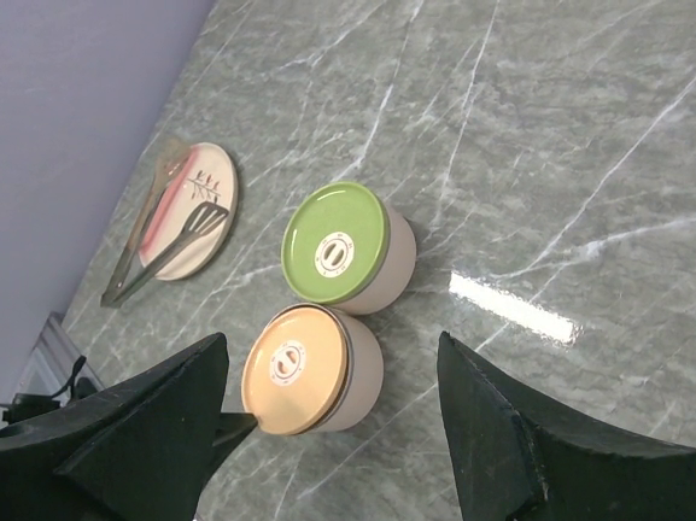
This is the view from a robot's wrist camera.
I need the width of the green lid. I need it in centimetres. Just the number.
11.3
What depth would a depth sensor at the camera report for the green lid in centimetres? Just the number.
43.4
